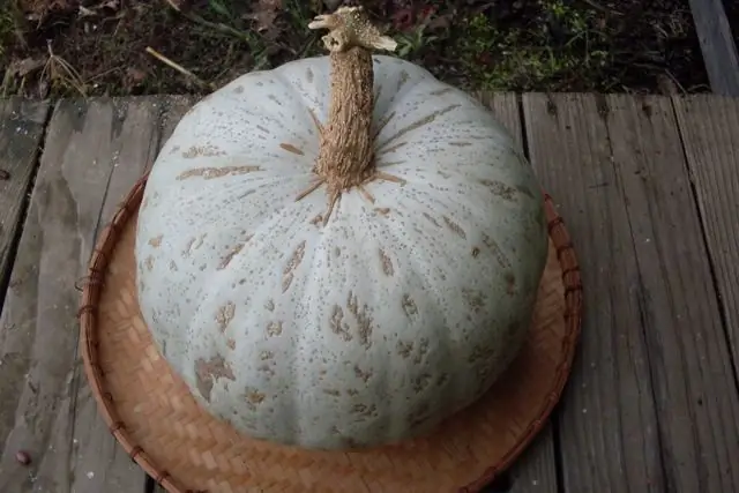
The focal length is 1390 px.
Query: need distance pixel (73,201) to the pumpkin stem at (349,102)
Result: 15.1in
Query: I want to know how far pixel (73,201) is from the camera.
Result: 48.3in
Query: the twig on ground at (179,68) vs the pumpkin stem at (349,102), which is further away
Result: The twig on ground
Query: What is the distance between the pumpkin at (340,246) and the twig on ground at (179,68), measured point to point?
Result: 23.0in
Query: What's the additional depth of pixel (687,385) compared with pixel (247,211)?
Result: 6.2in
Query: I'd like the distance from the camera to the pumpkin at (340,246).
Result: 36.8in
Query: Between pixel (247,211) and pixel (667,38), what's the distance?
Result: 28.7in
